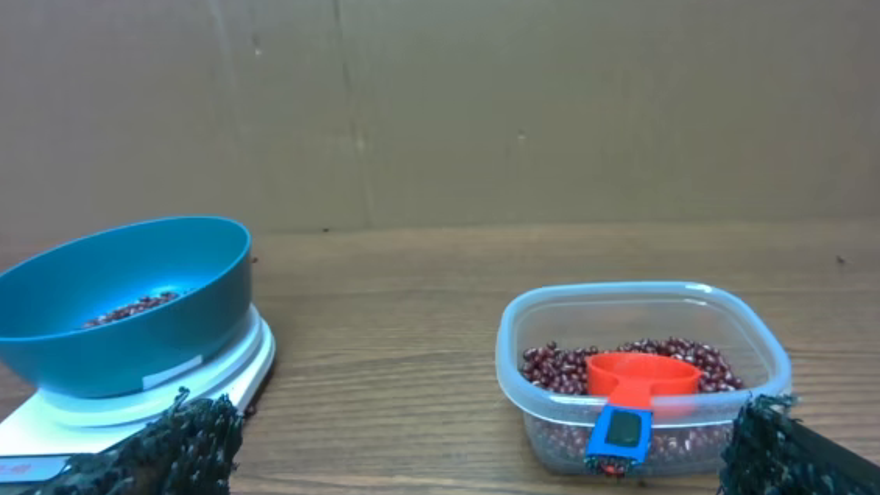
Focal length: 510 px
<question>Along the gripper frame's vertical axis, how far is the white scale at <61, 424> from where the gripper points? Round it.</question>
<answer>down 7 in</answer>
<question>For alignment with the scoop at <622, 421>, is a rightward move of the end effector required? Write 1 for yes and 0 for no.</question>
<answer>1</answer>
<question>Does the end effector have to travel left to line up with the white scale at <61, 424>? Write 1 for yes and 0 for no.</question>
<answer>1</answer>
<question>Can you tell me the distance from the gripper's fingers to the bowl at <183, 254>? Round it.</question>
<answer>17 in</answer>
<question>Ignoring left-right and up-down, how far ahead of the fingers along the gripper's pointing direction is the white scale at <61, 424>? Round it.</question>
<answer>7 in</answer>
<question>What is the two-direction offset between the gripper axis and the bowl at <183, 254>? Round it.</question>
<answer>left 10 in and down 5 in</answer>
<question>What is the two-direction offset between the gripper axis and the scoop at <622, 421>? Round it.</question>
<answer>right 2 in and down 3 in</answer>
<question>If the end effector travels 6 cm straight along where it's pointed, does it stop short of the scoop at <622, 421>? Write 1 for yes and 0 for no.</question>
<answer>1</answer>
